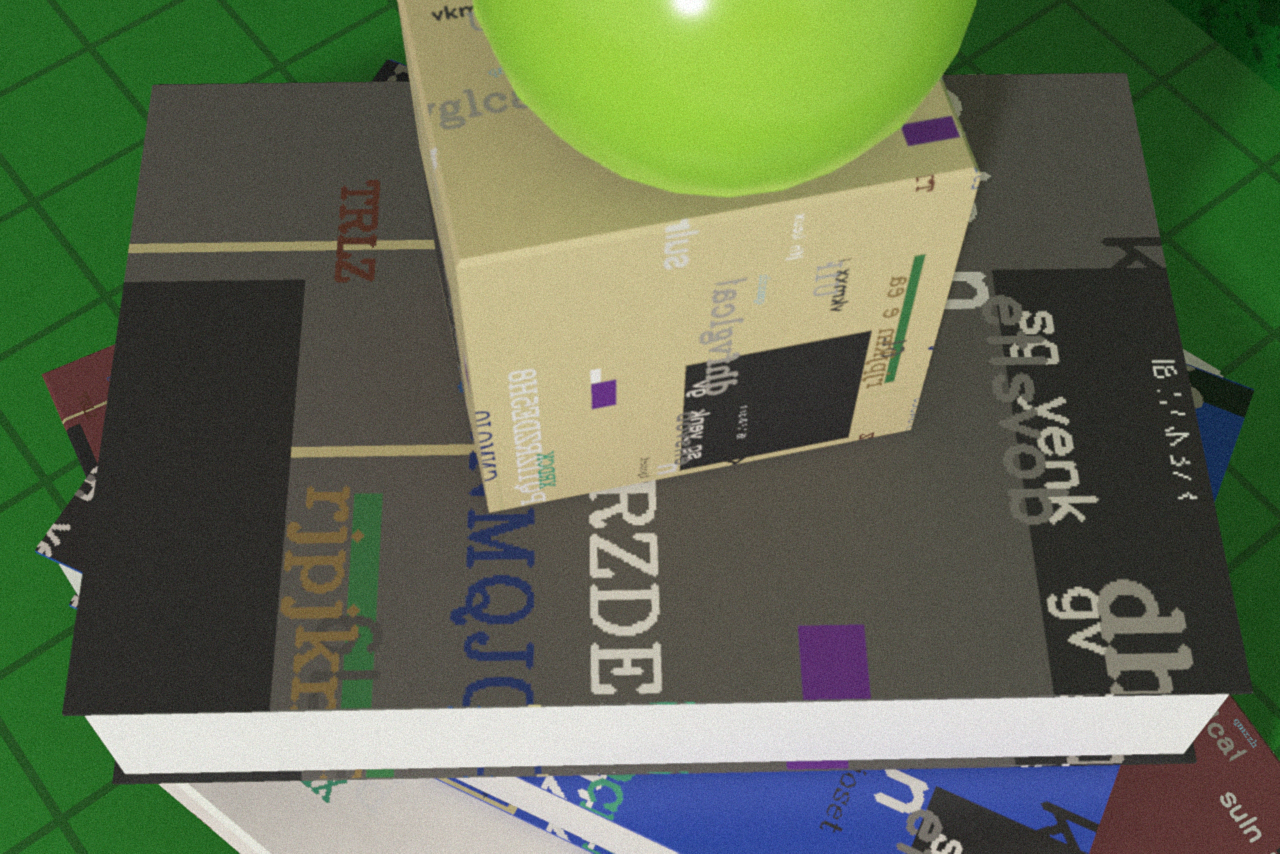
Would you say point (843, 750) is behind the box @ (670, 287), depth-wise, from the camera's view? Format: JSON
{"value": true}

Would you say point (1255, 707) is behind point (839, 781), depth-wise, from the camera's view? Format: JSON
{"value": true}

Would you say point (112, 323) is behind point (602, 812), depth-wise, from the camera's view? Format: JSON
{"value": true}

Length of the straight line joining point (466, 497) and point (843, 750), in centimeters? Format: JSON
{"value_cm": 7.5}

